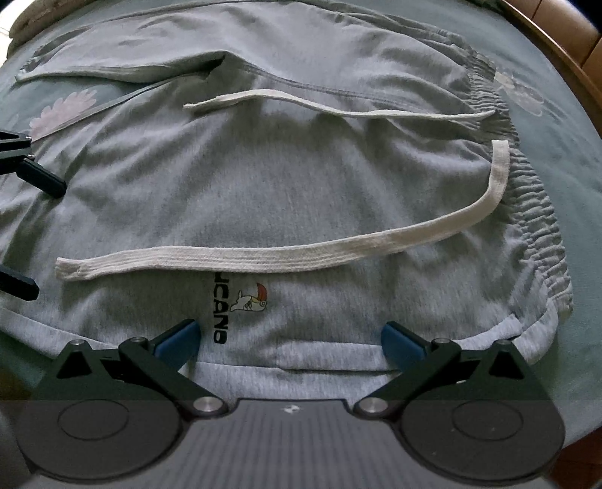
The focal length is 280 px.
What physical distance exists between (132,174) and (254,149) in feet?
0.298

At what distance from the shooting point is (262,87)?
0.187m

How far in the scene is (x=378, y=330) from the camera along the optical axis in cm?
13.9

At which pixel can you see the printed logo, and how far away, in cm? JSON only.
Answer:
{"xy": [240, 301], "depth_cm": 14.6}

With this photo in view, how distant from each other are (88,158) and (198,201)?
12.5cm

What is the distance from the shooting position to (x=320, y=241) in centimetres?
15.5

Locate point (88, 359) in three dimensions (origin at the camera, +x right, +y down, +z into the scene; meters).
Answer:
(-0.062, 0.031, 0.066)

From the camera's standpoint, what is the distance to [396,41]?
0.229m

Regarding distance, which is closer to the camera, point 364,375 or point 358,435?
point 358,435

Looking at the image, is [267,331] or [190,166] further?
[190,166]

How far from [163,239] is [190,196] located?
1.25 inches

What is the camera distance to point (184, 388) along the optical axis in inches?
2.48

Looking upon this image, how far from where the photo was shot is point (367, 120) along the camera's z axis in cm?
18.3

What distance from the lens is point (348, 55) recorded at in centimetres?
21.9

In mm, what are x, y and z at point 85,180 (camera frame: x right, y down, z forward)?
(-164, -64, 174)

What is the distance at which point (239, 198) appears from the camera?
16.5 cm

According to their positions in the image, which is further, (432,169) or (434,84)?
(434,84)

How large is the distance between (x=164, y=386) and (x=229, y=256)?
9.5cm
